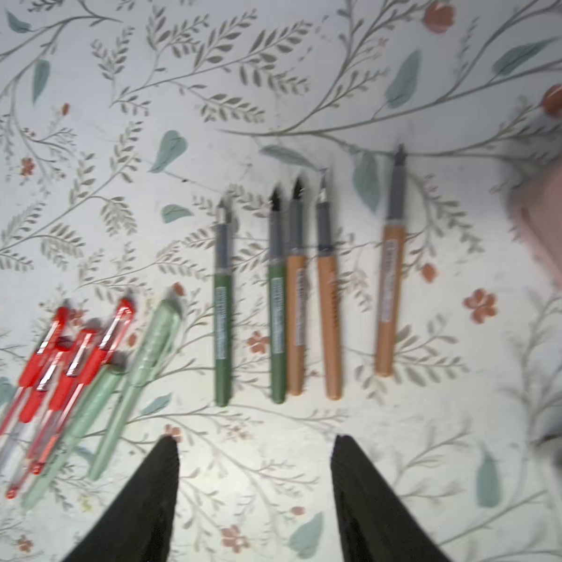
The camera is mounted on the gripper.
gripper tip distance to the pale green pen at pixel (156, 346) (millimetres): 134
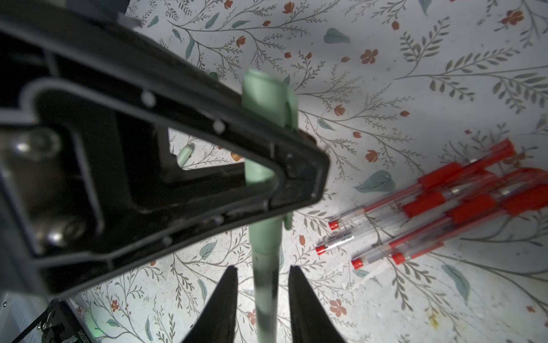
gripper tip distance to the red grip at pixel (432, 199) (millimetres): 153
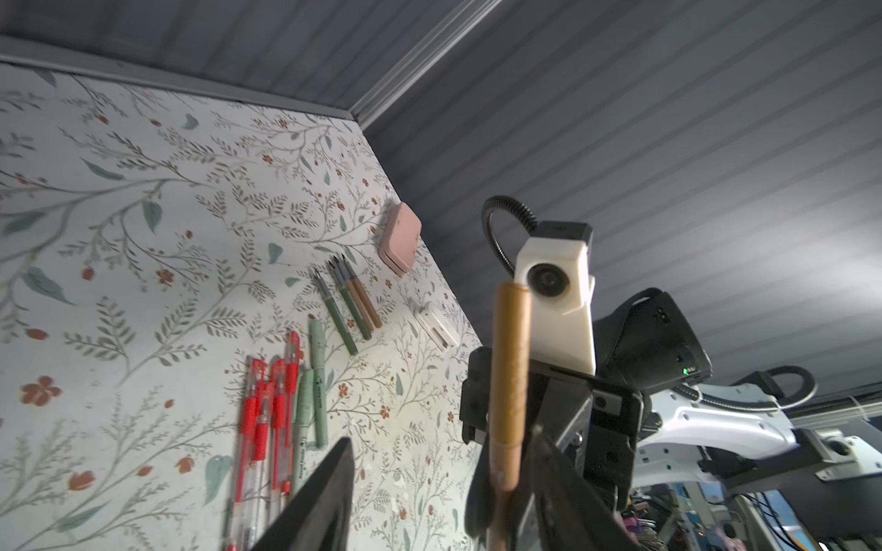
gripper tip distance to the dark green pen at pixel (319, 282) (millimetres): 363
